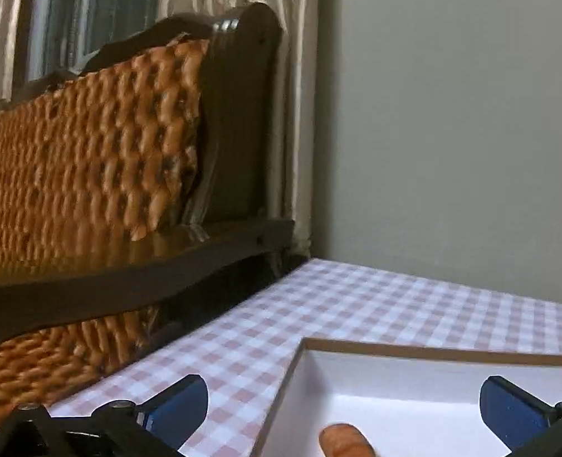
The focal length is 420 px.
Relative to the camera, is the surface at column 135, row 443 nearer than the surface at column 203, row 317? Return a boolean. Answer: True
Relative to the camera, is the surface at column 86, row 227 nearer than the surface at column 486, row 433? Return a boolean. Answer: False
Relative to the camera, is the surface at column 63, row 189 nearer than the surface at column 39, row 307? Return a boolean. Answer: False
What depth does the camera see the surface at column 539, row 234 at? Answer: 0.497 m
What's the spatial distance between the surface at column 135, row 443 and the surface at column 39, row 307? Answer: 0.277 m
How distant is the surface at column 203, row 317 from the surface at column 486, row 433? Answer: 0.383 m
